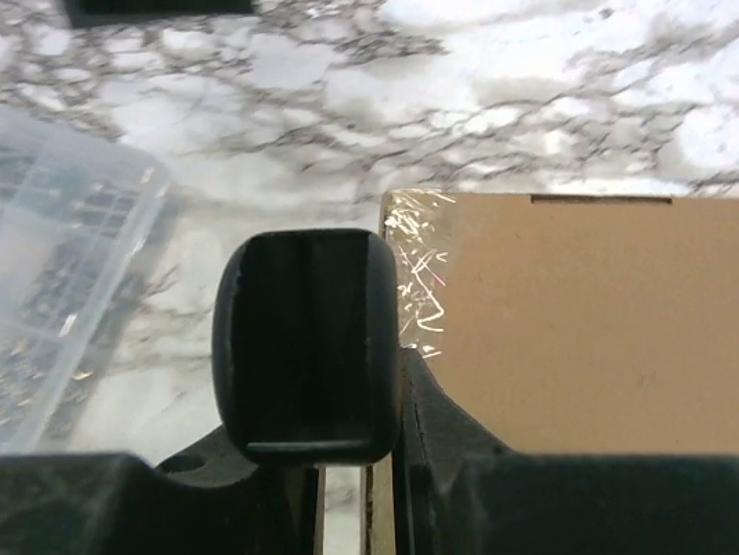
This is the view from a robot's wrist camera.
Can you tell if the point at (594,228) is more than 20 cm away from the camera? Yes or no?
Yes

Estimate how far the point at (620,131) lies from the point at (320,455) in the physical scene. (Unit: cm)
30.1

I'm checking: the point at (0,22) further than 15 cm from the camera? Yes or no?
Yes

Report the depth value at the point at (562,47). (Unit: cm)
33.0

